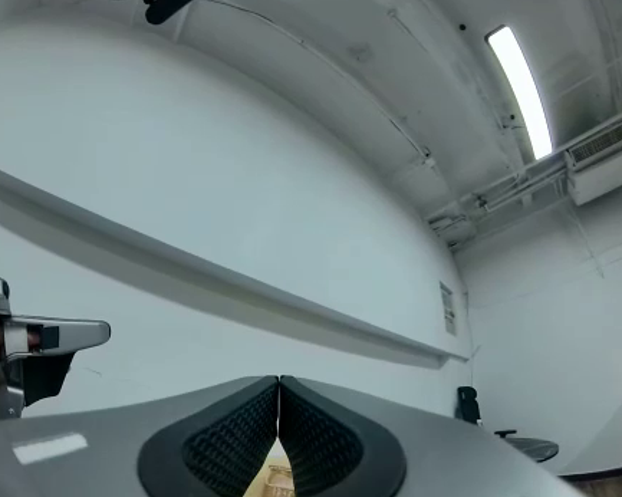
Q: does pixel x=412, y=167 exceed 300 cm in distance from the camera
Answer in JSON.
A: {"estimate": false}
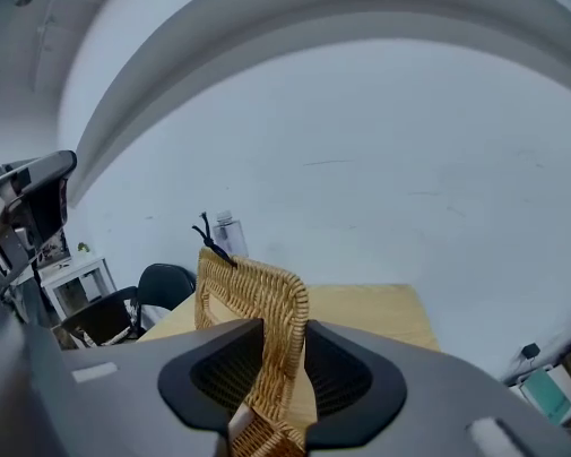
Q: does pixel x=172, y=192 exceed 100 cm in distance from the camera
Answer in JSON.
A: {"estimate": false}
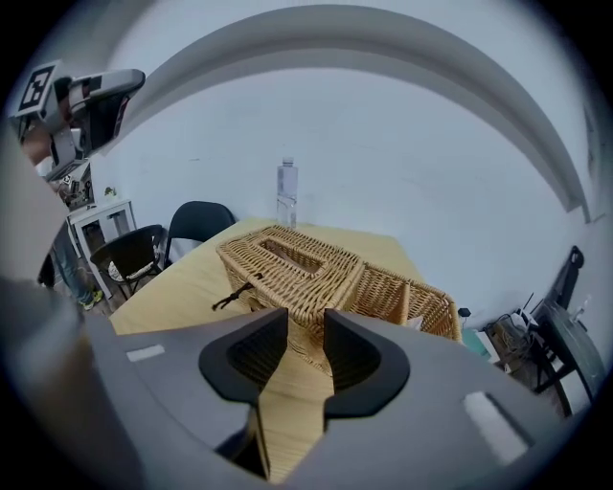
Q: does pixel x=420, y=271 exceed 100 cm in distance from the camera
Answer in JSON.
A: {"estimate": false}
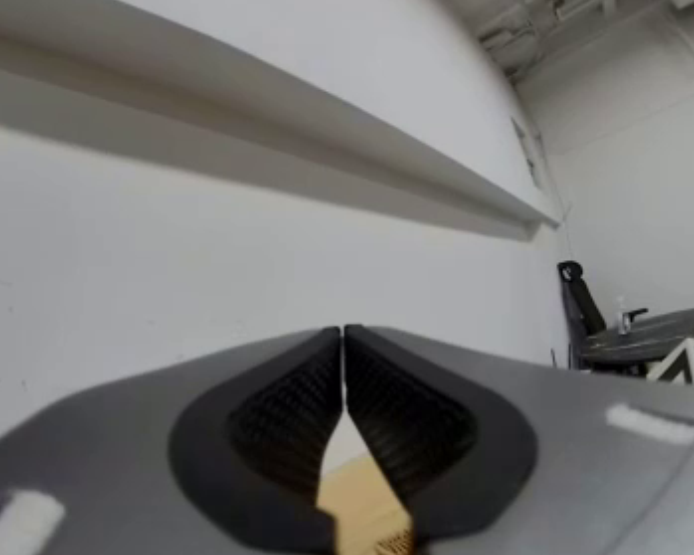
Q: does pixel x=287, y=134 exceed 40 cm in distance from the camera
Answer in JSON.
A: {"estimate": true}
